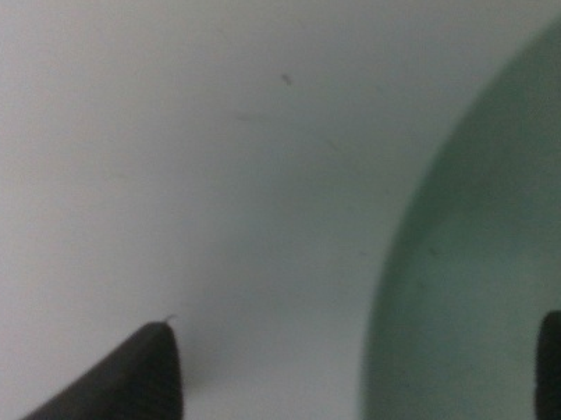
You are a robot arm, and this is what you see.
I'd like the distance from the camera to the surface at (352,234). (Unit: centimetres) 14.7 centimetres
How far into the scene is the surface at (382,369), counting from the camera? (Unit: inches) 5.7 inches
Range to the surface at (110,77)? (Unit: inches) 5.8 inches
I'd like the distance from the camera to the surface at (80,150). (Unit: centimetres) 14.7 centimetres
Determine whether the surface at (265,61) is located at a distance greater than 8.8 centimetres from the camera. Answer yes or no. yes
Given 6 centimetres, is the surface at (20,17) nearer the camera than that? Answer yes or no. no
